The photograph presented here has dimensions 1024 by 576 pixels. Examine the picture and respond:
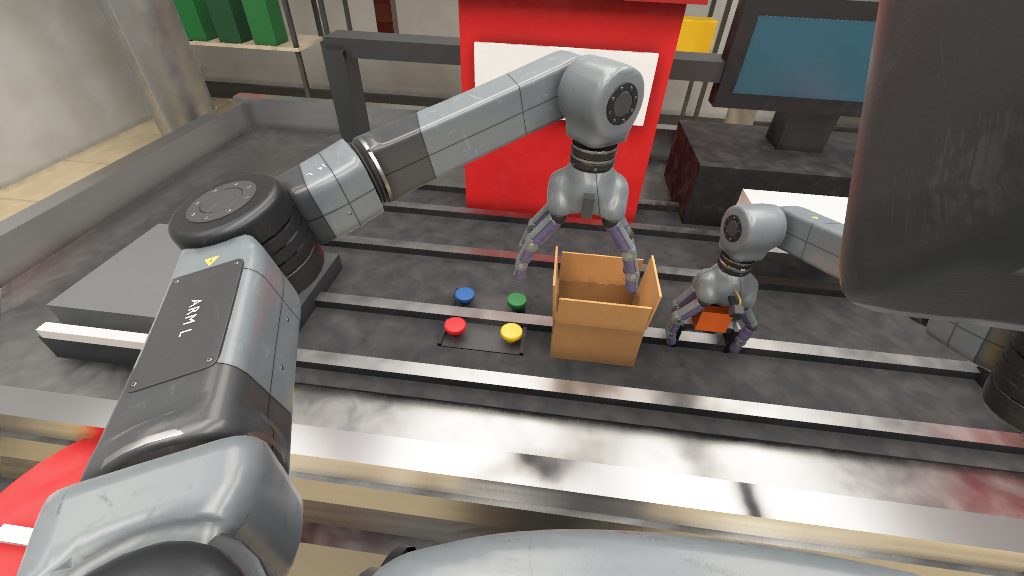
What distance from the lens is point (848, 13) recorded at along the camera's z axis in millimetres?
1050

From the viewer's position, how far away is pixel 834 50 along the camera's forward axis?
3.606ft

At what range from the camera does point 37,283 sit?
1.054 m

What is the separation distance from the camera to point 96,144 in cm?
375.0

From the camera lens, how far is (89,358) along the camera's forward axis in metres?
0.877

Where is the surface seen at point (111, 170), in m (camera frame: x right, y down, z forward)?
(-1.172, -0.344, 1.289)

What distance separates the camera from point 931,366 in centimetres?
89.7

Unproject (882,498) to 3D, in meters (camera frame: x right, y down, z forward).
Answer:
(0.607, 0.345, 0.721)

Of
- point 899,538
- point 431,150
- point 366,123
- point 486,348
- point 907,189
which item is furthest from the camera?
point 366,123

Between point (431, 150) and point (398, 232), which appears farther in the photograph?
point (398, 232)

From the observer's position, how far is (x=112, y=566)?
0.187 meters

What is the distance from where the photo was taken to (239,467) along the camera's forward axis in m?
0.225

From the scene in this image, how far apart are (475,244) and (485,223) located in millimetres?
111

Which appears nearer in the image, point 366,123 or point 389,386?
point 389,386

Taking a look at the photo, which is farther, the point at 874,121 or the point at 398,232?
the point at 398,232

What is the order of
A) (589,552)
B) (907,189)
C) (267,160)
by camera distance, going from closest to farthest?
(907,189)
(589,552)
(267,160)

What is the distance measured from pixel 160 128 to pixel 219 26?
3.042ft

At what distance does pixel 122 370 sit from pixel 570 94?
38.83 inches

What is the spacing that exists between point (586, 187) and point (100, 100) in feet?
16.461

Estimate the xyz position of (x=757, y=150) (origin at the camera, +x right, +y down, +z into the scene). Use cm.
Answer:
(72.5, -40.6, 130.1)

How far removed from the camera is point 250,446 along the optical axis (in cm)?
23.7

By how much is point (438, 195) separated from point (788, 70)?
102.3cm

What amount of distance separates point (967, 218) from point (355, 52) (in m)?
1.457
